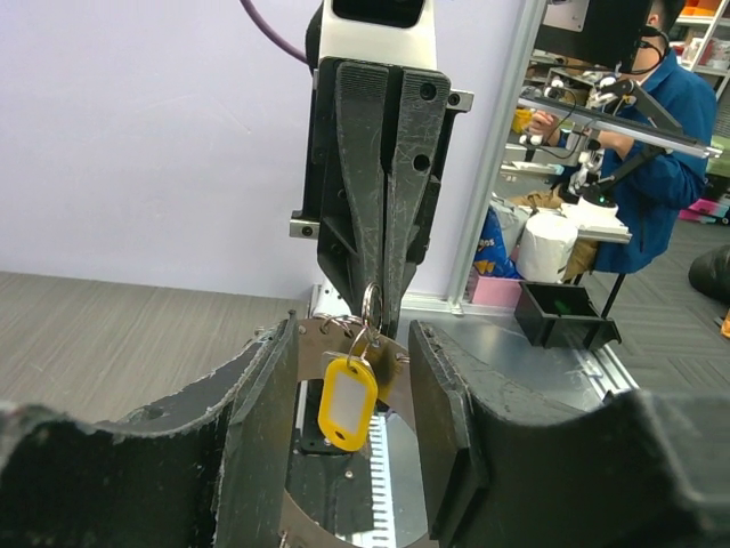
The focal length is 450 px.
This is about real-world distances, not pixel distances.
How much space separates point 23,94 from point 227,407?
88.1cm

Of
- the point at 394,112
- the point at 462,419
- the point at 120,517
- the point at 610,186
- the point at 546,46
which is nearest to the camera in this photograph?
the point at 120,517

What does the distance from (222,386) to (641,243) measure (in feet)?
5.081

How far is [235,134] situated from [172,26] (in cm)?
17.7

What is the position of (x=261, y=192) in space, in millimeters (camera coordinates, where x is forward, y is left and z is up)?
(809, 188, 152)

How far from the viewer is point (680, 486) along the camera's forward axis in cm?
3.1

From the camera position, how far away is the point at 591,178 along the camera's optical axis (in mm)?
1446

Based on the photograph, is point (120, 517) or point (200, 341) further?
point (200, 341)

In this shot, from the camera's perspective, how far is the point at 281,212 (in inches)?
32.70

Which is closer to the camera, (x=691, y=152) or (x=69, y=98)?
(x=69, y=98)

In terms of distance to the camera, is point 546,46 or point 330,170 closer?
point 330,170

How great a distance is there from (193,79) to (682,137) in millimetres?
837

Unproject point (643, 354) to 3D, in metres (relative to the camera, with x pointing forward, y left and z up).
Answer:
(2.211, -1.386, -0.389)

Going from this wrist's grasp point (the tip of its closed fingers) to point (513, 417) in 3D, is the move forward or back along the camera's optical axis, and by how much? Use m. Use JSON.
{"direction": "back", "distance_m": 0.082}

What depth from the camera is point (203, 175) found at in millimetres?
790

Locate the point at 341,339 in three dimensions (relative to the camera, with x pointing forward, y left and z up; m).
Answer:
(0.183, 0.010, -0.026)

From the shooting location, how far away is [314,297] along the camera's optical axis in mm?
886

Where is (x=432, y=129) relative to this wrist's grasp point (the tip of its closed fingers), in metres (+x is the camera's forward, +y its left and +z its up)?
(0.051, -0.033, 0.084)

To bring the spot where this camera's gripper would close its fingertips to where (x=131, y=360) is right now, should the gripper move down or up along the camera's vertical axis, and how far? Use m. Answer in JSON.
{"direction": "down", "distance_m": 0.112}

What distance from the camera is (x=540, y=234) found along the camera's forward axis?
86.2 centimetres

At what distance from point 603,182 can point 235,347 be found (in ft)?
3.728

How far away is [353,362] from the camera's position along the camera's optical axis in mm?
165

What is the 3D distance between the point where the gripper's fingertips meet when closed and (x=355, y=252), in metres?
0.058

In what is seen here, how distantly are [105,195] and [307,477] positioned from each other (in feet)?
2.006

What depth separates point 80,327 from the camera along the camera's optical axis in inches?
29.02

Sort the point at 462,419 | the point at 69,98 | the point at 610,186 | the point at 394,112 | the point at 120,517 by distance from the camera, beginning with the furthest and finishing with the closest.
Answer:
the point at 610,186 → the point at 69,98 → the point at 394,112 → the point at 462,419 → the point at 120,517

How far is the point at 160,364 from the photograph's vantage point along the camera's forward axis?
0.689m
